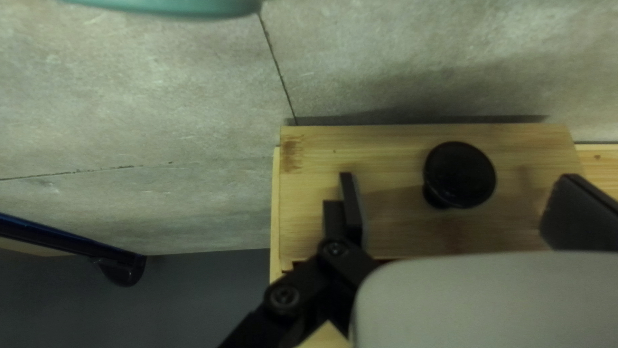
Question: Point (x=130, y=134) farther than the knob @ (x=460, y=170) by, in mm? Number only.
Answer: 42

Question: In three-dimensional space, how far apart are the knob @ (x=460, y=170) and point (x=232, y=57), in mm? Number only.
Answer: 114

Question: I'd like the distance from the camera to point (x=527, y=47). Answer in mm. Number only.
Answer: 145

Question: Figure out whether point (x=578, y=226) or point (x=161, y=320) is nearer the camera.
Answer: point (x=578, y=226)

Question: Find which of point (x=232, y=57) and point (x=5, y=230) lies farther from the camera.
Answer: point (x=5, y=230)

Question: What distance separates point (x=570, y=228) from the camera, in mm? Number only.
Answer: 135

